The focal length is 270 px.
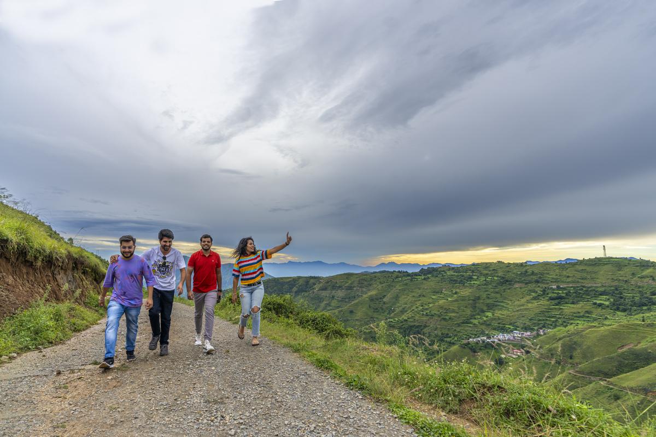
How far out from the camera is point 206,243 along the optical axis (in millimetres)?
7613

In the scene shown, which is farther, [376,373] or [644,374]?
[644,374]

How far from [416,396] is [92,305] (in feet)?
50.6

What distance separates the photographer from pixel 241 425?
386 cm

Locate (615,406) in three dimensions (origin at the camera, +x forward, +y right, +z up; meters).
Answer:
(4.47, 4.70, -3.07)

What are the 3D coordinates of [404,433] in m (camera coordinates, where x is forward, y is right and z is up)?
(3.86, 1.08, -3.04)

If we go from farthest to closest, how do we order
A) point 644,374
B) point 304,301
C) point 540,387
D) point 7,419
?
point 644,374 > point 304,301 > point 540,387 > point 7,419

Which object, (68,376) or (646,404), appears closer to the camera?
(68,376)

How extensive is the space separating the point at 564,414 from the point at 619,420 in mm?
1253

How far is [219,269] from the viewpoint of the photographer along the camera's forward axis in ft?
25.6

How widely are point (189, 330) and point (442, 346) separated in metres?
9.05

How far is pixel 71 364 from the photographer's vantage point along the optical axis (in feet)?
19.6

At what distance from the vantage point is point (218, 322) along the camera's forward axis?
13031 millimetres

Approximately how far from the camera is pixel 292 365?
21.6 ft

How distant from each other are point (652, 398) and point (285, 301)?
16.0m

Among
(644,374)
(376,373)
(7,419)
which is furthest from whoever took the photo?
(644,374)

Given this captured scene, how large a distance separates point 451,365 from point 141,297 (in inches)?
277

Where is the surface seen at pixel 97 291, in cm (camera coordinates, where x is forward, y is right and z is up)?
(1557, -1311, -415)

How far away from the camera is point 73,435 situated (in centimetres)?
344

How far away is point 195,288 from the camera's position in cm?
754

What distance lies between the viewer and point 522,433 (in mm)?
3914

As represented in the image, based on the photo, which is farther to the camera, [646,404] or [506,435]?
[646,404]

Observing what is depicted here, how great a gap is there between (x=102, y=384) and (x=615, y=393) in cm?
7754
